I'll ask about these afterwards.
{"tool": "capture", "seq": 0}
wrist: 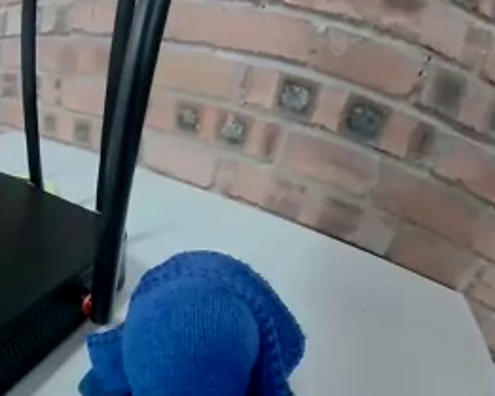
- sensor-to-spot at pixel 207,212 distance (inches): 13.8
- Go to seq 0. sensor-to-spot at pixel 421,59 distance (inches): 11.7
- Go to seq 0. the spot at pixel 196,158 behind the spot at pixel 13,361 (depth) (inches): 12.1
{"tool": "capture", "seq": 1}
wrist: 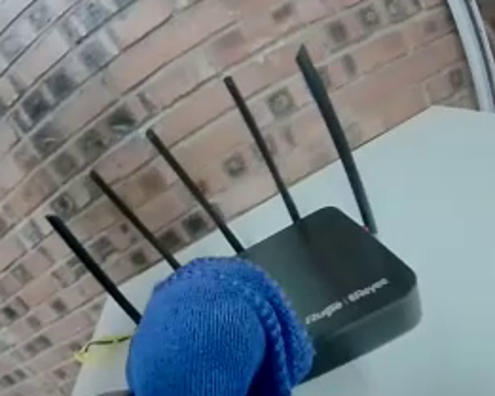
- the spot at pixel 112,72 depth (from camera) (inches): 18.4
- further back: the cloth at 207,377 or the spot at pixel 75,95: spot at pixel 75,95
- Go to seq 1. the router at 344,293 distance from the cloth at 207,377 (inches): 7.2
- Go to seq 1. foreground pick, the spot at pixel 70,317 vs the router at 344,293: router at 344,293
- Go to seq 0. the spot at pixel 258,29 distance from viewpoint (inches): 13.0
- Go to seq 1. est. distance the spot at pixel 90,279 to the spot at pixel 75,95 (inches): 15.7
